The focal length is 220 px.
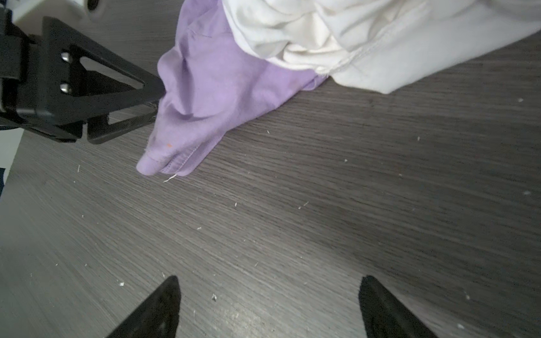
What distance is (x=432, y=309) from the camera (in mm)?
116

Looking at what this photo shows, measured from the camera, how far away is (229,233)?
0.18 meters

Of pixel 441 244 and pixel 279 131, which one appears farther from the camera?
pixel 279 131

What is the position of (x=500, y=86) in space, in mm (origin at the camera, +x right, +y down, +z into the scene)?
(126, -43, 114)

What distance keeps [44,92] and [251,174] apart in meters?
0.15

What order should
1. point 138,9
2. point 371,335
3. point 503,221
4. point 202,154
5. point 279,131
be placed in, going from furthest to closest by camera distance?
point 138,9 > point 202,154 > point 279,131 > point 503,221 > point 371,335

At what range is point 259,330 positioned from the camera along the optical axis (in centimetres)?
15.8

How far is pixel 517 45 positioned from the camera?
4.44 inches

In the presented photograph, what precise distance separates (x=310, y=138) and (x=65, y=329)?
0.35 m

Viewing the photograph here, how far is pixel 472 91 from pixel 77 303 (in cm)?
41.6

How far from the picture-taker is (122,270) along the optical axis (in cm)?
23.4

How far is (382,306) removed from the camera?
0.08 meters

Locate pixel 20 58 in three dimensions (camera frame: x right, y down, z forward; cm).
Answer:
(-16.1, -6.7, 14.0)

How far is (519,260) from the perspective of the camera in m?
0.10

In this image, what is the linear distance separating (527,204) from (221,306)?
199mm

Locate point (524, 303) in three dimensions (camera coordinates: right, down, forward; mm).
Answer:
(119, 59, 101)

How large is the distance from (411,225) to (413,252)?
14 millimetres

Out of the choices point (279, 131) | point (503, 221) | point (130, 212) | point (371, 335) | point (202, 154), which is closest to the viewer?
point (371, 335)

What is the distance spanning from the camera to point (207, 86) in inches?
6.64

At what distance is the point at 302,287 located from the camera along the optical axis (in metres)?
0.15

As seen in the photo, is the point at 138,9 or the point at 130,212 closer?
the point at 130,212

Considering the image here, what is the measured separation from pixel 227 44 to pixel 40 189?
1.349ft
